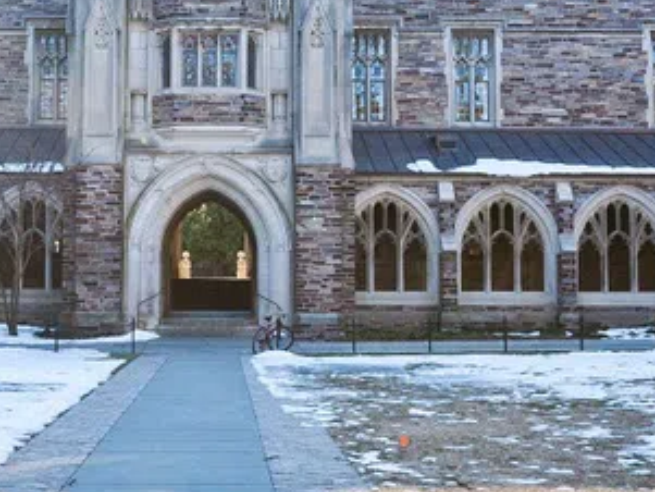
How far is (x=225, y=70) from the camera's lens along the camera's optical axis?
2460 cm

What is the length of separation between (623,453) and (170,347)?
13263mm

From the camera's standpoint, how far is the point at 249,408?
40.3 ft

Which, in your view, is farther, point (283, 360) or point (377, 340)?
point (377, 340)

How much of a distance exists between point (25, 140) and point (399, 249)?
9510mm

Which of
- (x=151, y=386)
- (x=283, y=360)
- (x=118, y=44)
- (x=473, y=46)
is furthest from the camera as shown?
(x=473, y=46)

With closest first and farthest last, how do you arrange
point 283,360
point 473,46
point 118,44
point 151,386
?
point 151,386 < point 283,360 < point 118,44 < point 473,46

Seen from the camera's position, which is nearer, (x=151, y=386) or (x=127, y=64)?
(x=151, y=386)

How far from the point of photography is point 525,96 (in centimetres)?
2920

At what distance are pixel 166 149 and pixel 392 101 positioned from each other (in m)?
7.01

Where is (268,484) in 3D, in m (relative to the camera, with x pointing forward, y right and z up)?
(7.95, -0.42, -1.65)

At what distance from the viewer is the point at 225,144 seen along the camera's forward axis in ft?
80.2

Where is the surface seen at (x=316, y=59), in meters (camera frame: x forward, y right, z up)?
(24.44, -0.24, 4.07)

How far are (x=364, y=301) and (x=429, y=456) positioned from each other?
1734cm

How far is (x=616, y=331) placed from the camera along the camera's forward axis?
2650 centimetres

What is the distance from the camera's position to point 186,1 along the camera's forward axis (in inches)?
952

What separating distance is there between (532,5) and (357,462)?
22136 millimetres

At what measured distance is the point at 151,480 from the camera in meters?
7.96

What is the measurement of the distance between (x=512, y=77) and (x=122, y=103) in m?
10.5

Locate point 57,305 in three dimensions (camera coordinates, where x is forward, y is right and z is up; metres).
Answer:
(26.03, -6.34, -1.42)

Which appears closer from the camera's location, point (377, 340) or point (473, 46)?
point (377, 340)

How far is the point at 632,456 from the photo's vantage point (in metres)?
9.81

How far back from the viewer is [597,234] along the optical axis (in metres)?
27.6
